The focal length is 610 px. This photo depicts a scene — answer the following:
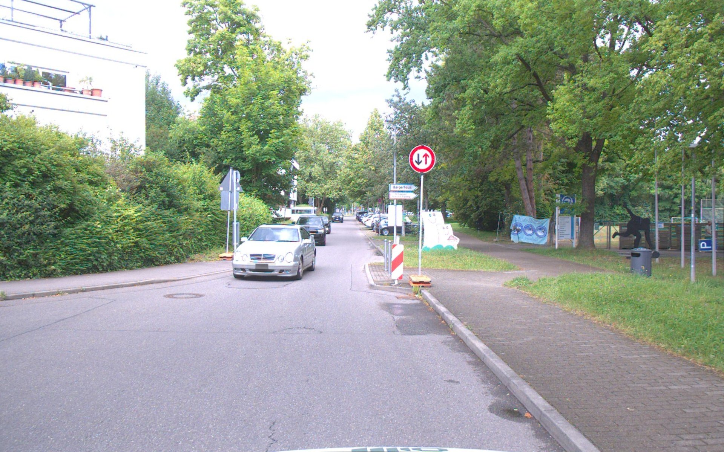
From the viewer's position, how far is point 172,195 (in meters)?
18.4

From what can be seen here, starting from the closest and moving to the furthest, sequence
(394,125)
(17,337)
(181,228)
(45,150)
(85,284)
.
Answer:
(17,337), (85,284), (45,150), (181,228), (394,125)

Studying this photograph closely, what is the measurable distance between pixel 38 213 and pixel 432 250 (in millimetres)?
15732

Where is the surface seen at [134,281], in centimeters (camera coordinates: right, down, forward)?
(-509, 124, 1325)

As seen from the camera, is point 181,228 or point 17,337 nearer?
point 17,337

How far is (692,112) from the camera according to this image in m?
16.8

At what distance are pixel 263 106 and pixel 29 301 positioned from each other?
2651 cm

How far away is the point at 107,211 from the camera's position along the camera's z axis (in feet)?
51.5

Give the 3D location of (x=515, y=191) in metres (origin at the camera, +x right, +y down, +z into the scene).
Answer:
(10.87, -2.14, 44.97)

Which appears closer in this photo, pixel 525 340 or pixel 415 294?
pixel 525 340

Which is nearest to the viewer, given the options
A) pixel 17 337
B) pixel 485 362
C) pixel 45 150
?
pixel 485 362

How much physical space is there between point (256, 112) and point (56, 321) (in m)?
26.8

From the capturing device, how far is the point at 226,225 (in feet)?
78.1

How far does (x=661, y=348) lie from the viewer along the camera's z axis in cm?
657

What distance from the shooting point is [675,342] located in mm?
6664

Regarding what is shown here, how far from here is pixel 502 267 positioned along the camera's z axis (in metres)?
21.1

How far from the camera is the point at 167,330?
837 cm

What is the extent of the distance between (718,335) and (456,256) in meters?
17.6

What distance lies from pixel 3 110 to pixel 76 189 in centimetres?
259

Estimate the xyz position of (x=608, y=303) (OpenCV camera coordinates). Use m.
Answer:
(3.56, 1.15, 8.99)

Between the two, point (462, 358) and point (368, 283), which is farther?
point (368, 283)

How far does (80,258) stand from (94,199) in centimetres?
171

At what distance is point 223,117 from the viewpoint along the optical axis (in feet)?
118
